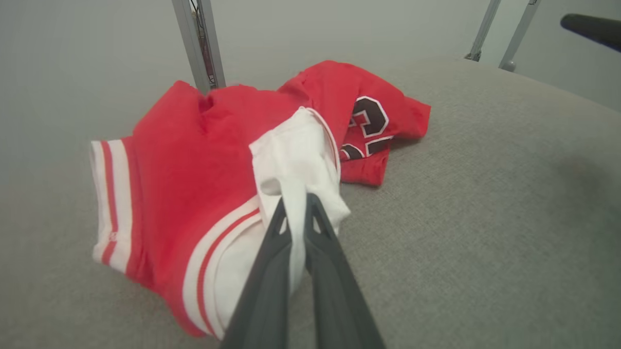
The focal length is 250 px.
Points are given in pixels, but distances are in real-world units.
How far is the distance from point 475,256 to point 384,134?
0.133 m

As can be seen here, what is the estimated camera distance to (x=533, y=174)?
258mm

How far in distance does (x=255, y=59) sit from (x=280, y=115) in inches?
20.34

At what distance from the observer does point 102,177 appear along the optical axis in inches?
5.43

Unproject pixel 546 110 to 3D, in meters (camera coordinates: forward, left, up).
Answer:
(0.376, -0.355, 0.096)

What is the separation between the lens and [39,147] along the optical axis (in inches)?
18.81

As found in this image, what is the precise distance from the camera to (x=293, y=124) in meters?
0.152

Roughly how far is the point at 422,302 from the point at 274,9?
0.645 metres

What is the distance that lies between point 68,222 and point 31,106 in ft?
1.392

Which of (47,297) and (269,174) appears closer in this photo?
(269,174)

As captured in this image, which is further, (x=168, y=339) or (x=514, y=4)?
(x=514, y=4)

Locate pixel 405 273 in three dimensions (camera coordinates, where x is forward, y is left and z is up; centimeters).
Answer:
(17.5, -6.6, -7.0)

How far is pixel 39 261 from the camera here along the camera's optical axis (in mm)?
175

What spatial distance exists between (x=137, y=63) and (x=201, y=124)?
476 millimetres

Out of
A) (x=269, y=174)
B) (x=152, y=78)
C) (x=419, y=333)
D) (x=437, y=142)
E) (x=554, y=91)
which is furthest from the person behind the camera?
(x=152, y=78)

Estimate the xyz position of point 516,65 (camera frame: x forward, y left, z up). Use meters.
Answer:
(0.923, -0.753, 0.402)

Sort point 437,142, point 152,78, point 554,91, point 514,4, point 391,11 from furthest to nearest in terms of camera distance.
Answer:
1. point 514,4
2. point 391,11
3. point 152,78
4. point 554,91
5. point 437,142

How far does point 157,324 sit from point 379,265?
149mm

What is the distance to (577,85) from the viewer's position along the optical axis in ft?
2.595

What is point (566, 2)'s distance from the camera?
751 millimetres

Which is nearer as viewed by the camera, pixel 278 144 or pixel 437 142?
pixel 278 144

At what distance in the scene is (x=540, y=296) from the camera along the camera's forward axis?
169mm

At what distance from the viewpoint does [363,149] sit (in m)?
0.253
